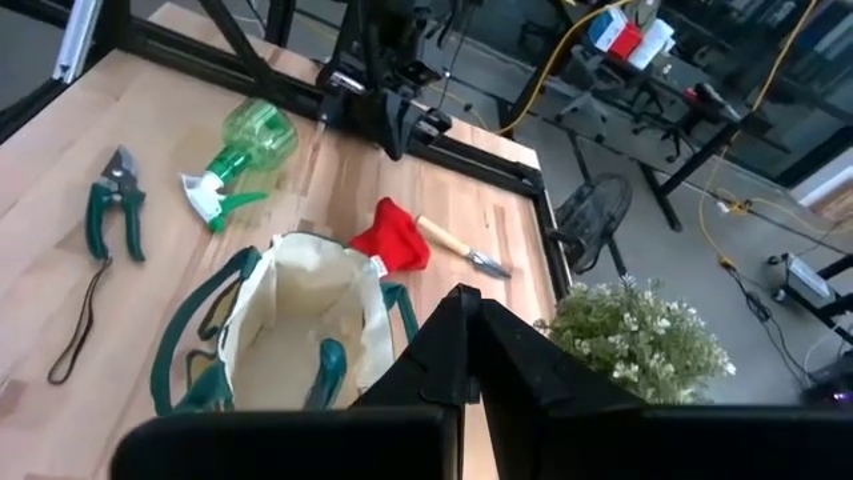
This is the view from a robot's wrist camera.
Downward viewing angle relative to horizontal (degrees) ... 42°
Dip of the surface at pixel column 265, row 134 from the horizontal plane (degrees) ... 38°
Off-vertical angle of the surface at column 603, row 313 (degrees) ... 37°
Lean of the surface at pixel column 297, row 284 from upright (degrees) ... 2°
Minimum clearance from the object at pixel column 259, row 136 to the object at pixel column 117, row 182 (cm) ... 4 cm
